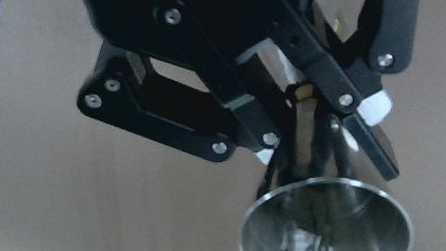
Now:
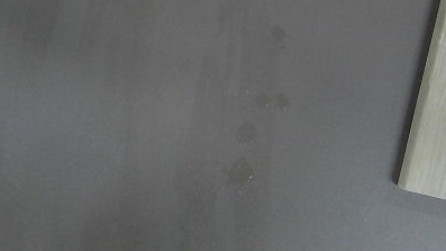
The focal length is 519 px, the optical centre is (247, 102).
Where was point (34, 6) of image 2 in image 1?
hidden
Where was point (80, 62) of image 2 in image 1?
hidden
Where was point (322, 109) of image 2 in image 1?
[415, 113]
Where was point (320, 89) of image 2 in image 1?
[414, 91]
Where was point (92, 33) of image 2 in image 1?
hidden
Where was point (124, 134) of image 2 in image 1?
hidden
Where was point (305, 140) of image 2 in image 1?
[393, 144]
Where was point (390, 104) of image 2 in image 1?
out of view
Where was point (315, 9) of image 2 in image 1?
out of view
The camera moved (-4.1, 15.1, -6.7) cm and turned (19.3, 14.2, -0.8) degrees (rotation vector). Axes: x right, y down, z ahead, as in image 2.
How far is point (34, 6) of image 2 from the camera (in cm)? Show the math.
In image 1: hidden, so can't triangulate
Depth by eye ≈ 47.7 cm
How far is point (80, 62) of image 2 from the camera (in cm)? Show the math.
In image 1: hidden, so can't triangulate
Depth by eye ≈ 48.0 cm
